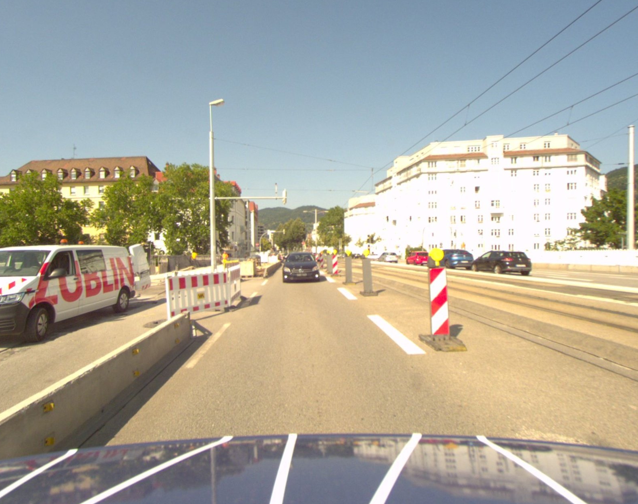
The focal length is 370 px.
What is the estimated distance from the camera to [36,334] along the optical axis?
679cm

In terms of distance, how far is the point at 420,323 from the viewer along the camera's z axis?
797 cm

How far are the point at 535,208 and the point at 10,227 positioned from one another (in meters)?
93.2

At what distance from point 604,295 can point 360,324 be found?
8.09 meters

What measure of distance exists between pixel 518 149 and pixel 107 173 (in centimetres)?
8439

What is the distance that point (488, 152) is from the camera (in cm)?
7413

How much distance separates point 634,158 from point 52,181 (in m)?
73.2

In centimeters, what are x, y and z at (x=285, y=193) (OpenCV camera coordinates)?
(-248, -404, 2519)

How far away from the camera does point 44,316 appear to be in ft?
23.0

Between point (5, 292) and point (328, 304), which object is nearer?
point (5, 292)

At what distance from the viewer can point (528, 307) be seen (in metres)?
8.93

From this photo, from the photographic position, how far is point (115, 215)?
53706 millimetres

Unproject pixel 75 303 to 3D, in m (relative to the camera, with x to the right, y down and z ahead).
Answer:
(-5.63, 1.19, 8.02)

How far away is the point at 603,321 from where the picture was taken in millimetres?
7398

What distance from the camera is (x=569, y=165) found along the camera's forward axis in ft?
236

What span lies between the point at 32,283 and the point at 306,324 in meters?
5.62

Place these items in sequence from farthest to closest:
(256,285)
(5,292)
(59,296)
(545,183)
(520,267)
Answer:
(545,183) > (520,267) > (256,285) > (59,296) > (5,292)

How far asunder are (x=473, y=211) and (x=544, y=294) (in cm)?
6752

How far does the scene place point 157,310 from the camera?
10732 mm

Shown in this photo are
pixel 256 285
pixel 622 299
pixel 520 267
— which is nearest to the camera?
pixel 622 299

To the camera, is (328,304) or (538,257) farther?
(538,257)

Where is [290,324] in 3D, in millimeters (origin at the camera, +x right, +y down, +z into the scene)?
(-684, 1622, 8135)

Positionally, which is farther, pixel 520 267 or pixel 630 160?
pixel 630 160
